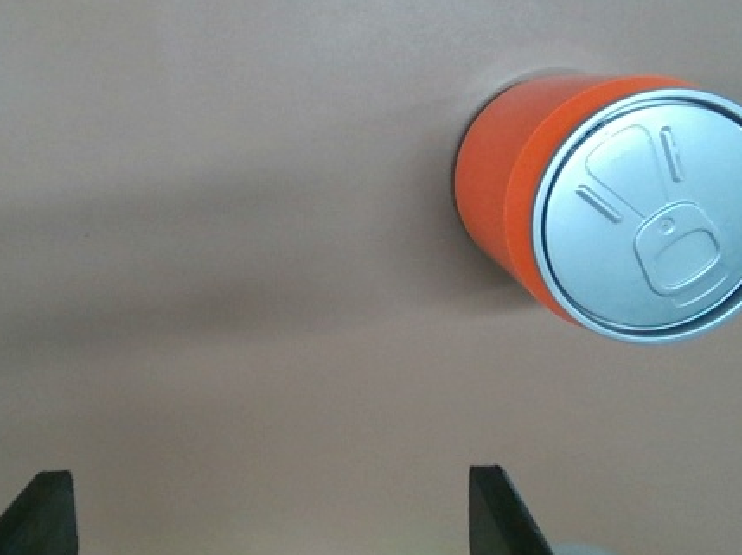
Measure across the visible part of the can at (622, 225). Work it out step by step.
Actual span: about 17.1 cm
Opposite edges: (620, 338), (626, 76)
Apparent span = sqrt((626 - 620)^2 + (338 - 76)^2) = 262 px
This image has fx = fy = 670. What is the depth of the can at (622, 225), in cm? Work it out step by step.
Distance = focal length * actual span / apparent span = 670 * 17.1 / 262 = 43.7 cm
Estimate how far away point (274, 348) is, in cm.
66.4
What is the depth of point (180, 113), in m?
0.61
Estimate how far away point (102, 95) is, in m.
0.61
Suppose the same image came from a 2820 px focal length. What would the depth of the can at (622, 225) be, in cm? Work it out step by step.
Distance = focal length * actual span / apparent span = 2820 * 17.1 / 262 = 184.1 cm
